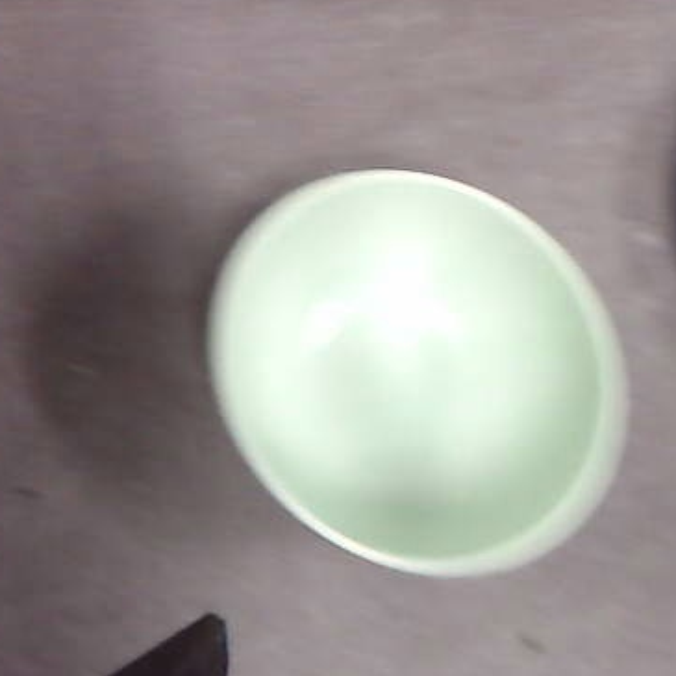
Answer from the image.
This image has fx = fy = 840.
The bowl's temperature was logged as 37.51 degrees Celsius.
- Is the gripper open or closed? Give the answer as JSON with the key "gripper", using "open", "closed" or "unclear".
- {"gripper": "unclear"}
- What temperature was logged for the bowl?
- 37.51 degrees Celsius
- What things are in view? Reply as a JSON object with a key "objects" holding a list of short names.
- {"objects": ["pale green bowl", "greyish-brown surface", "dark gripper finger tip", "dark edge of something at the right"]}
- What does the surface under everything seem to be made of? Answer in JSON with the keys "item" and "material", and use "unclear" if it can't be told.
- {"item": "surface", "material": "unclear, possibly wood or wood-look laminate"}
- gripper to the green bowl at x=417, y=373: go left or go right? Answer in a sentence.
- In this image, the green bowl at x=417, y=373 sits on the gripper's left.
